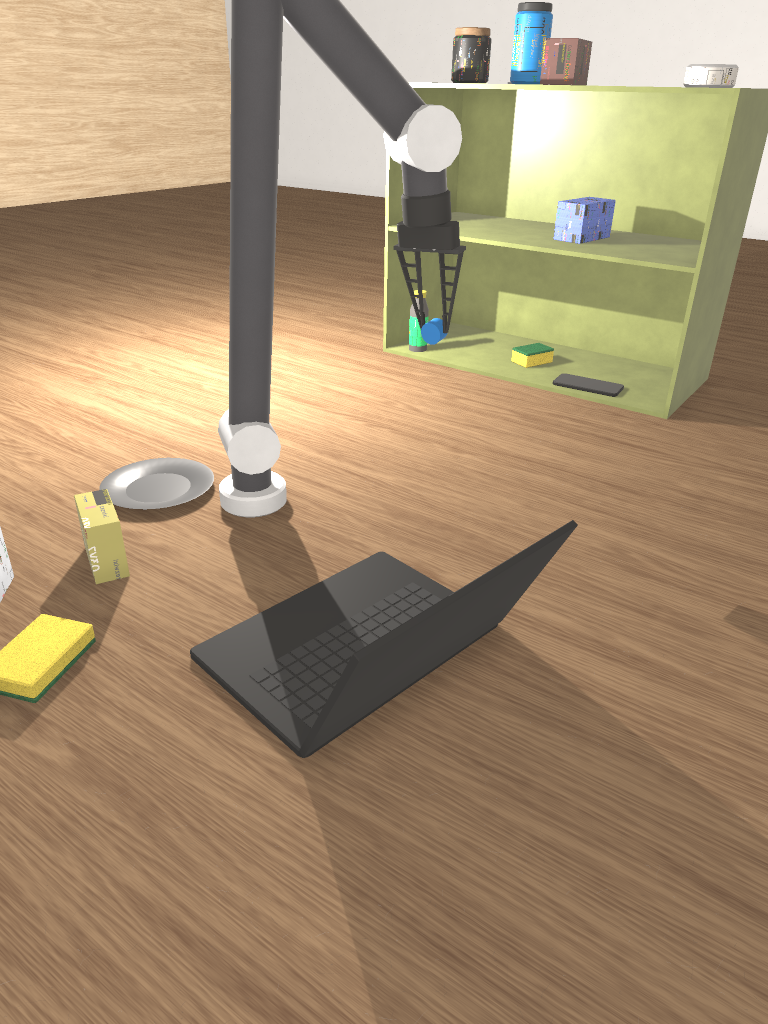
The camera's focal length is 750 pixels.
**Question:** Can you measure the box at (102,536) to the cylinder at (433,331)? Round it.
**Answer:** 57 cm

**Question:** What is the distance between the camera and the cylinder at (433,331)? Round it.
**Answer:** 115 cm

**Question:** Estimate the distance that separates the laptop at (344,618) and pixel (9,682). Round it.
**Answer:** 38 cm

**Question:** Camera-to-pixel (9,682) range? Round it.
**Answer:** 80 cm

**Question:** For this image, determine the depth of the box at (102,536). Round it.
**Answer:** 97 cm

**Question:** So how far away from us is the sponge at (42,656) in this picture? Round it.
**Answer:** 83 cm

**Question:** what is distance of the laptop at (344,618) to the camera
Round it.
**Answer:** 93 cm

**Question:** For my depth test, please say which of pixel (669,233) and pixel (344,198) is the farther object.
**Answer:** pixel (344,198)

